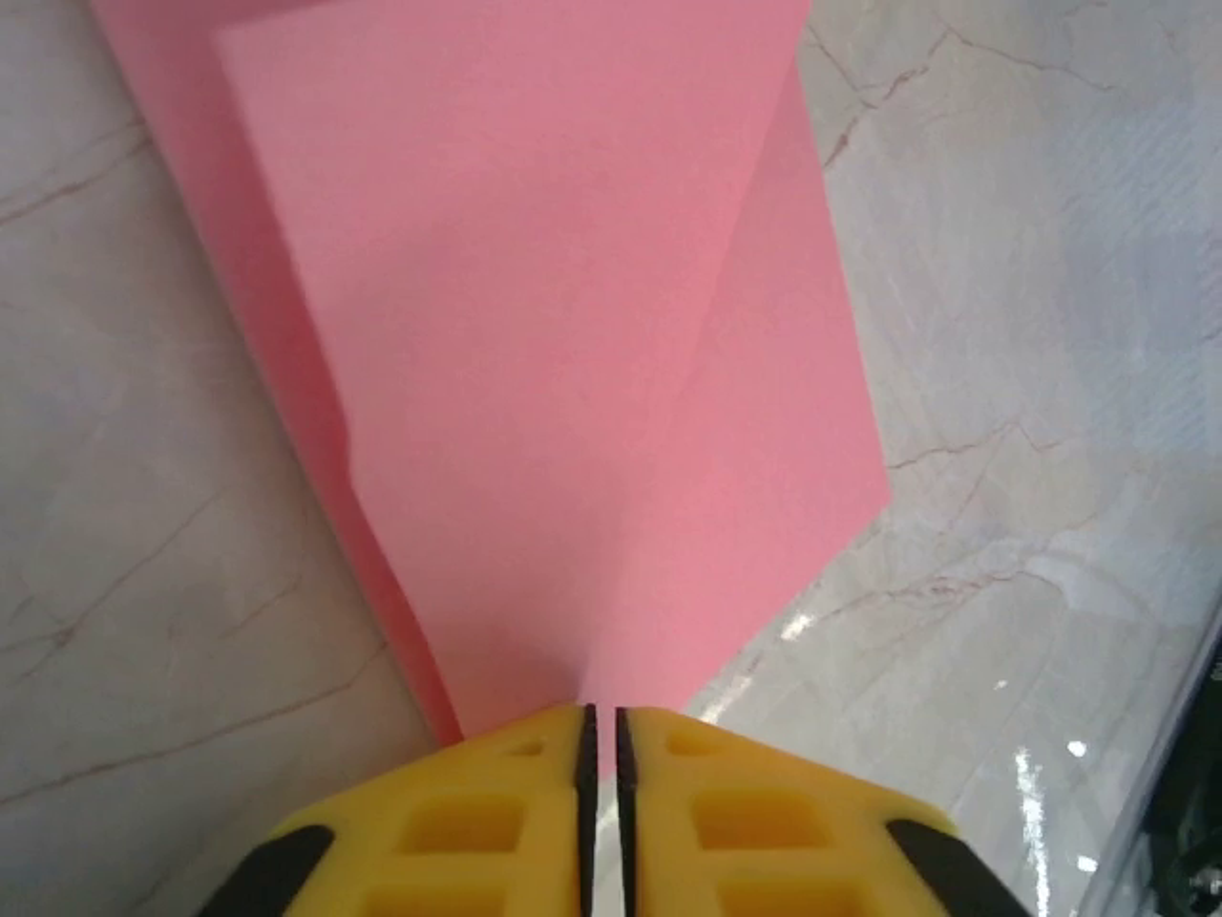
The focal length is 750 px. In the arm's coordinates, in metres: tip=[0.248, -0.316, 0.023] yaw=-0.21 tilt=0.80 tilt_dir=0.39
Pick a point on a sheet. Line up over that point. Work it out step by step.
Sheet: pixel (556, 344)
Spot straight below the gripper: (585, 734)
Error right in the image ≈ -0.005 m
Error up in the image ≈ 0.049 m
Image right, in the arm's axes = (cos(yaw), sin(yaw)) = (cos(-0.21), sin(-0.21)) = (0.978, -0.208)
Image up, in the arm's axes = (-sin(yaw), cos(yaw)) = (0.208, 0.978)
Move = error right × image right + error up × image up = -0.005 × (0.978, -0.208) + 0.049 × (0.208, 0.978) = (0.005, 0.049) m
Target = tip + move = (0.248, -0.316) + (0.005, 0.049) = (0.253, -0.267) m
Length of the move = √(0.005² + 0.049²) = 0.049 m
Lined up before moving (within 0.02 m)? 0.049 ≥ 0.02, so no
